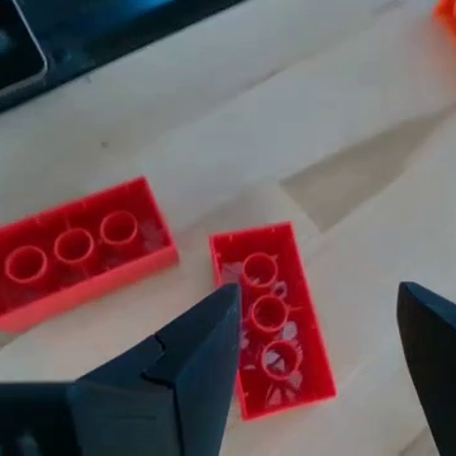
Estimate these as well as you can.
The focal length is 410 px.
the glossy red plastic block at (x=81, y=248) lateral side - Left.
the glossy red plastic block at (x=81, y=248) depth - 149 mm.
